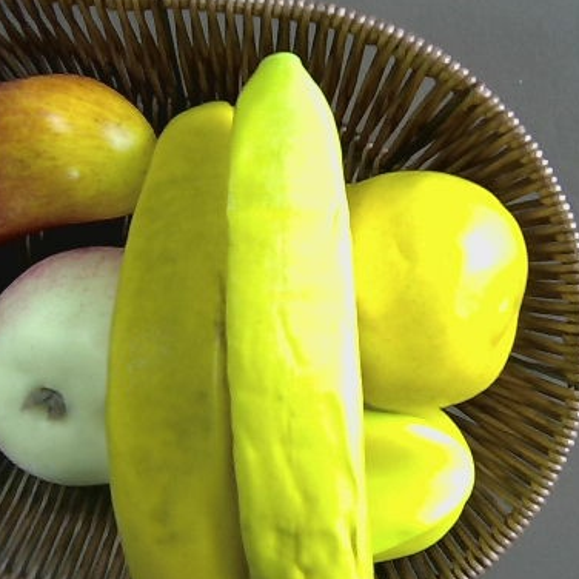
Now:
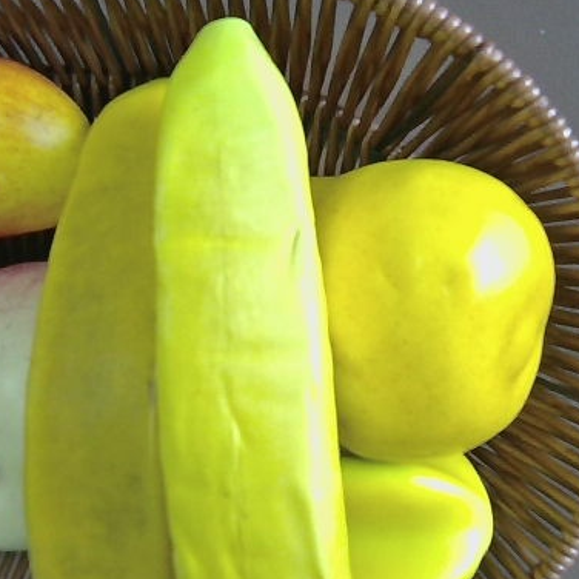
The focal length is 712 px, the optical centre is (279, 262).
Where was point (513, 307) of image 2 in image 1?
[496, 281]
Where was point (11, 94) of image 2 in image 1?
[99, 105]
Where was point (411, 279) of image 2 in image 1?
[420, 253]
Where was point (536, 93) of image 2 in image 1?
[516, 122]
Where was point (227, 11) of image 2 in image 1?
[275, 50]
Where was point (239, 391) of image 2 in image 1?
[292, 322]
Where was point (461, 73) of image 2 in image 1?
[458, 105]
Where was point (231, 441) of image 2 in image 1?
[285, 359]
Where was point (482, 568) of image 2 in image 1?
[464, 517]
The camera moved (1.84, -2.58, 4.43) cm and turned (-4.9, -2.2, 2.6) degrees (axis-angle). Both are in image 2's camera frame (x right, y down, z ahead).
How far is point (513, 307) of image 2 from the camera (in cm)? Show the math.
Match in image 1: (496, 281)
Lens distortion: small
Corrected for the turn = (496, 281) rotated by (4.9, 2.2, -2.6) degrees = (526, 209)
Parallax in y = 209 - 307 = -98 px
Pixels from centre = 209 - 262 = -53 px
Depth = (focal length * move down - pixels from centre * move ahead) / parallax = (712 * (-2.58) - (-53) * 4.43) / (-98) = (-1836.96 - (-234.79)) / (-98) = -1602.17 / (-98) = 16.3 cm
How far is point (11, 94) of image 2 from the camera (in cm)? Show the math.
Match in image 1: (99, 105)
Lens distortion: small
Corrected for the turn = (99, 105) rotated by (4.9, 2.2, -2.6) degrees = (116, 49)
Parallax in x = 116 - 11 = 105 px
Pixels from centre = 116 - 279 = -163 px
Depth = (focal length * move right - pixels from centre * move ahead) / parallax = (712 * 1.84 - (-163) * 4.43) / 105 = (1310.08 - (-722.09)) / 105 = 2032.17 / 105 = 19.4 cm
